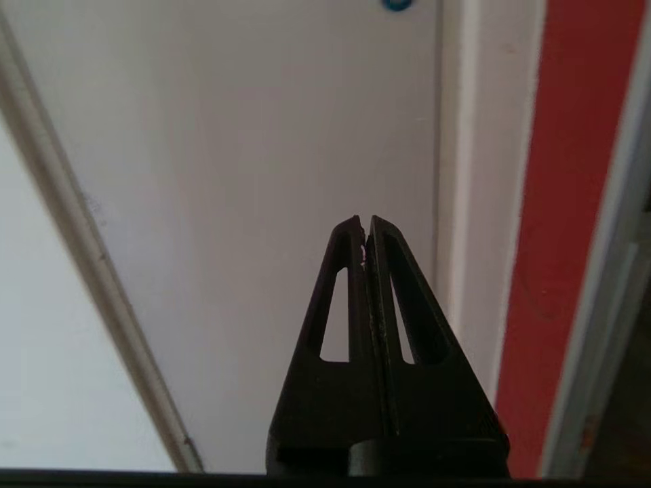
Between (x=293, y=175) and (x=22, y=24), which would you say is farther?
(x=293, y=175)

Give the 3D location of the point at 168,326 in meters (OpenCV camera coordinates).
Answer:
(-0.258, 0.135, 0.725)

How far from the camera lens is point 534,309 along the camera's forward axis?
0.72m

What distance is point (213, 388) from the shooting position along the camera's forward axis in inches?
31.98

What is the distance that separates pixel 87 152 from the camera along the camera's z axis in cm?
56.7

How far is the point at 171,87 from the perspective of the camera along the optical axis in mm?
546

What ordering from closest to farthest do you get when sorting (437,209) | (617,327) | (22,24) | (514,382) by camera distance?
1. (22,24)
2. (617,327)
3. (437,209)
4. (514,382)

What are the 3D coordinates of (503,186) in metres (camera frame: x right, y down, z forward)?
(0.263, -0.086, 0.654)

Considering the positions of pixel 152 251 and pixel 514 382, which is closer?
pixel 152 251

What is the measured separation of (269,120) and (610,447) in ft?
2.50

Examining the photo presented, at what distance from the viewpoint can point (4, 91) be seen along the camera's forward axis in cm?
49.6

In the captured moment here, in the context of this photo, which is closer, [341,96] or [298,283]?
[341,96]

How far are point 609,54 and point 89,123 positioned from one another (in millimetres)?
605

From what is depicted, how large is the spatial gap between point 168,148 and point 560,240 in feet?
1.80

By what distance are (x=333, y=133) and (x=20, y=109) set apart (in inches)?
14.90

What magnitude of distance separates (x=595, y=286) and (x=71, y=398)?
80.3 cm

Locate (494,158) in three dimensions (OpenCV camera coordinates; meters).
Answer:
(0.240, -0.123, 0.632)

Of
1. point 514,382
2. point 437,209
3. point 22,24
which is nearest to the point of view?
point 22,24

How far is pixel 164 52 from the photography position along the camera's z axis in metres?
0.53

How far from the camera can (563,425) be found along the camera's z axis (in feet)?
2.28

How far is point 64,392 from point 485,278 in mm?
717

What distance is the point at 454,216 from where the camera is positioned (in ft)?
2.34

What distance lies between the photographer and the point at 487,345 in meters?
0.82
